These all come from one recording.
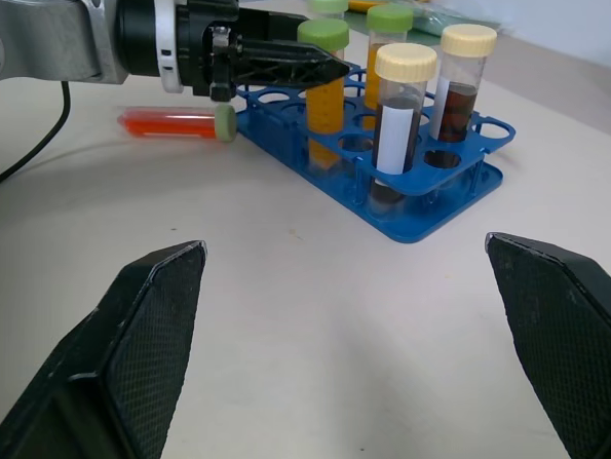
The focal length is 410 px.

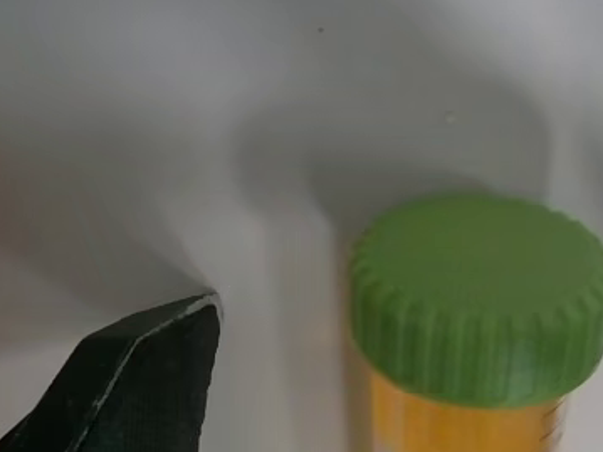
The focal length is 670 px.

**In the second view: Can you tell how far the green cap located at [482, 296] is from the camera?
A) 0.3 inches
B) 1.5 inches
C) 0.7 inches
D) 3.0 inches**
D

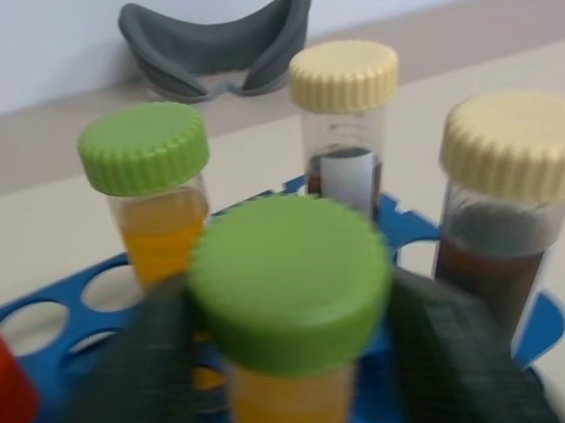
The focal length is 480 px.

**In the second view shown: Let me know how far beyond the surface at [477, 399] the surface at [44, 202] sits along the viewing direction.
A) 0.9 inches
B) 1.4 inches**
A

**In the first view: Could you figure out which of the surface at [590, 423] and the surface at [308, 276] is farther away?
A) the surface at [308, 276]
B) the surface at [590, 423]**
A

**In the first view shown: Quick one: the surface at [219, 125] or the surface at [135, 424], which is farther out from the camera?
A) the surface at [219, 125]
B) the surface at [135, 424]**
A

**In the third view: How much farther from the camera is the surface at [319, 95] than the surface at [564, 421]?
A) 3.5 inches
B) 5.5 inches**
A

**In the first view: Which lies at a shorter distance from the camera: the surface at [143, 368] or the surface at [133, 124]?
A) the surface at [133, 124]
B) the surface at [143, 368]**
B

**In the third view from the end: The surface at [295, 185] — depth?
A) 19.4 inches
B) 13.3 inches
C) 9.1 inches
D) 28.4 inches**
B

